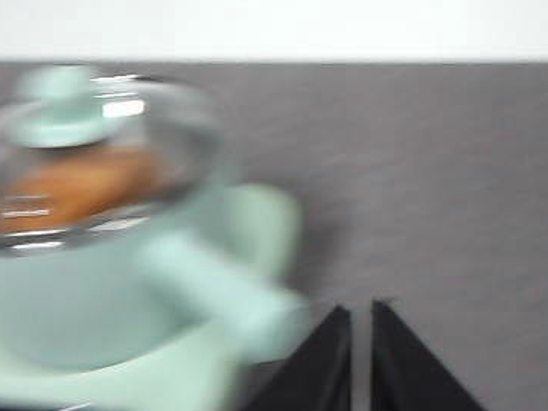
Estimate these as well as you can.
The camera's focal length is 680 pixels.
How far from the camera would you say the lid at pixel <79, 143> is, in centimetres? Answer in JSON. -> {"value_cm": 36.7}
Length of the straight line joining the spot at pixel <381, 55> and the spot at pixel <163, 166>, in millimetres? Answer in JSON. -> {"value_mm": 415}
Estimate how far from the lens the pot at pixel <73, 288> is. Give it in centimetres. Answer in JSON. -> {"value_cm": 34.3}
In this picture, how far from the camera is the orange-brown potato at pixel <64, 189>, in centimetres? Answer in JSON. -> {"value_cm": 36.9}
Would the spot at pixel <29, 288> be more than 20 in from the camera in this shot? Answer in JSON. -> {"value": false}
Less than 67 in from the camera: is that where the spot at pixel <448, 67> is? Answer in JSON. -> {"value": true}
